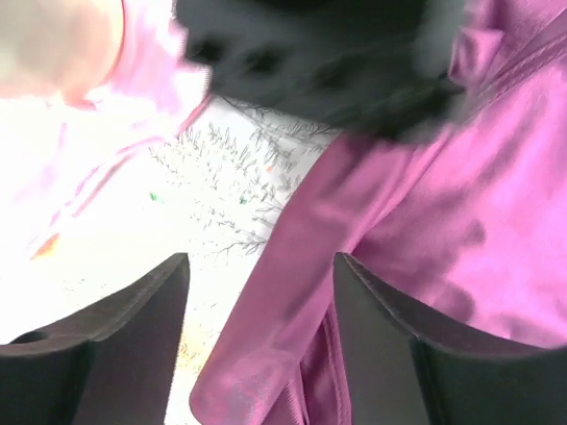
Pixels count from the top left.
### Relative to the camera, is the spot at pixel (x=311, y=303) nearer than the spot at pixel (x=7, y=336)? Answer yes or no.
Yes.

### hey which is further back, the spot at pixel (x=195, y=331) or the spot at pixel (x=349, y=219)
The spot at pixel (x=195, y=331).

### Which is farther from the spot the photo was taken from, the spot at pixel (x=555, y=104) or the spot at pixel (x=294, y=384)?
The spot at pixel (x=294, y=384).

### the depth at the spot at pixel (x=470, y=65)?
6.6 inches.

